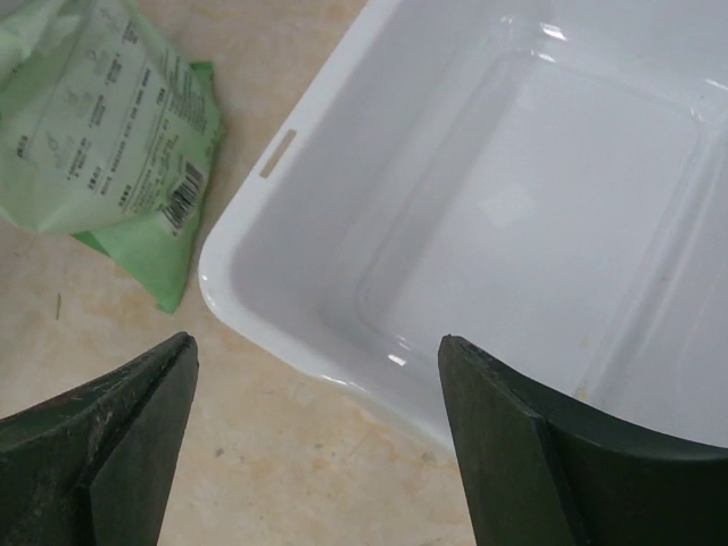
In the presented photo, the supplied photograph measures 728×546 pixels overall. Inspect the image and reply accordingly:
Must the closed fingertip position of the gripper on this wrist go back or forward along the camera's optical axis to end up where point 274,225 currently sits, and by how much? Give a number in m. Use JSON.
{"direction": "forward", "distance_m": 0.173}

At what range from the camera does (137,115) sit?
37.7 centimetres

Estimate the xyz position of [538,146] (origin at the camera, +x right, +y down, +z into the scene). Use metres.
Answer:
(0.157, -0.115, 0.454)

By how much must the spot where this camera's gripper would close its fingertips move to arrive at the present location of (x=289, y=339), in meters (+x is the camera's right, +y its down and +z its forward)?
(-0.029, 0.016, 0.126)

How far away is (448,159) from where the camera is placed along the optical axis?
45.8 cm

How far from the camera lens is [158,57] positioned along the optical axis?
1.396 feet

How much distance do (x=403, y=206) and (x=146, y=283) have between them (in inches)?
9.42

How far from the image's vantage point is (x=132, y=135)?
0.37 metres

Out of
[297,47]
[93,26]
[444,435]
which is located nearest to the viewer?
[444,435]

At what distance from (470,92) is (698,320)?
273mm

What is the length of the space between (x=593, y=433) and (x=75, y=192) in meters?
0.38

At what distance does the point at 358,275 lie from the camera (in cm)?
43.4

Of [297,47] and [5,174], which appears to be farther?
[297,47]

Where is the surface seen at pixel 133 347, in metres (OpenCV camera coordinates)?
(-0.212, 0.068, 0.438)

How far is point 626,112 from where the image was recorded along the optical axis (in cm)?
45.7

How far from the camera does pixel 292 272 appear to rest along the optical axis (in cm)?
36.8

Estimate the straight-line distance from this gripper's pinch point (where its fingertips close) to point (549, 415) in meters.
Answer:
0.08

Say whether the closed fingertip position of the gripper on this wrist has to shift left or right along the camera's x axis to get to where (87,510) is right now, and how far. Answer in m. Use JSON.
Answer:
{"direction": "left", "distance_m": 0.032}

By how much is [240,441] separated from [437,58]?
374 millimetres

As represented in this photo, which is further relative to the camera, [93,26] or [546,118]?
[546,118]

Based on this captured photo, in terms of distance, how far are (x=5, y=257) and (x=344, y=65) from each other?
40.4cm

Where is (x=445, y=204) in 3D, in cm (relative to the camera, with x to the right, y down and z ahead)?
(7.2, -6.2, 44.6)

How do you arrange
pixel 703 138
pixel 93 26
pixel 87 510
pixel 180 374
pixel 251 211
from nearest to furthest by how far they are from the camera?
pixel 87 510 → pixel 180 374 → pixel 251 211 → pixel 93 26 → pixel 703 138

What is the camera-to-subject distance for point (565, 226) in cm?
43.0

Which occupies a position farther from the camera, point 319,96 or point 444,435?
point 319,96

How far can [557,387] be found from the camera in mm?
394

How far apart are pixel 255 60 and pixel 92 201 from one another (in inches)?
9.97
